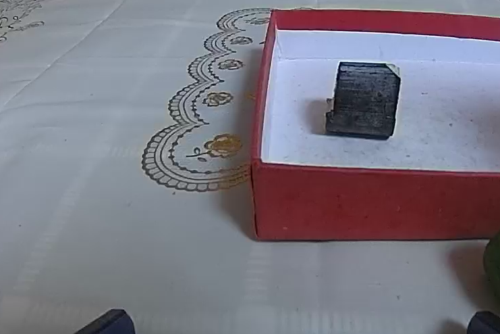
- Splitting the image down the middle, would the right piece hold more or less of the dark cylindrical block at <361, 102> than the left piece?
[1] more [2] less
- [1]
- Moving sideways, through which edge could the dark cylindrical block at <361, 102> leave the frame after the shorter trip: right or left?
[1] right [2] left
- [1]
